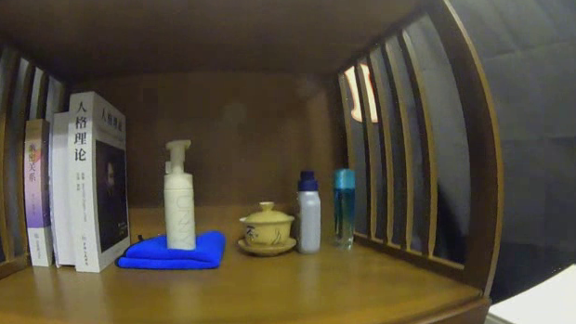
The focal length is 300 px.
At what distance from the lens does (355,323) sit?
210 millimetres

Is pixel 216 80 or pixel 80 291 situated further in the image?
pixel 216 80

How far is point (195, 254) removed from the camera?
0.360 m

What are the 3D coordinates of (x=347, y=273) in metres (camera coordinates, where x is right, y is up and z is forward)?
(0.079, -0.150, 0.344)

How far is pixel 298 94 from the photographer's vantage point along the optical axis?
0.591m

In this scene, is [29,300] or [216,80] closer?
[29,300]

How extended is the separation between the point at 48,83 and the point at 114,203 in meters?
0.271

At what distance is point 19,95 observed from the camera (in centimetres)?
29.8

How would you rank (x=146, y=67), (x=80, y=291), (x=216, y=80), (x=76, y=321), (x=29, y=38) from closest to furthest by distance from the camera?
(x=76, y=321) < (x=80, y=291) < (x=29, y=38) < (x=146, y=67) < (x=216, y=80)

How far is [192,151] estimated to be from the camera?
526mm

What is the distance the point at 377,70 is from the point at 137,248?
1.576 ft

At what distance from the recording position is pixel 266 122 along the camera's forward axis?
1.867 feet

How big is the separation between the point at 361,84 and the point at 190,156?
13.41 inches

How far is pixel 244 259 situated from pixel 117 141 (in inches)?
11.48

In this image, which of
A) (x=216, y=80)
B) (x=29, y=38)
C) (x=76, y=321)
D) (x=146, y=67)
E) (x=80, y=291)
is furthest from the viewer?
(x=216, y=80)

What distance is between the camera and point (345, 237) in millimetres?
491

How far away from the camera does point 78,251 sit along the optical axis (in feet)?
0.983

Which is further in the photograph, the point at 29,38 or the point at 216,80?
the point at 216,80

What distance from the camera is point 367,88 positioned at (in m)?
0.505

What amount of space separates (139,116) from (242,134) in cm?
19.3

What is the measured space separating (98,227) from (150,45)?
32.0cm

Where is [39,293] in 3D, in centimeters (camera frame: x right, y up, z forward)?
(-25.3, -15.1, 20.8)

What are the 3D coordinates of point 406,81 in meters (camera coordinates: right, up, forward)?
(0.179, 0.140, 0.412)
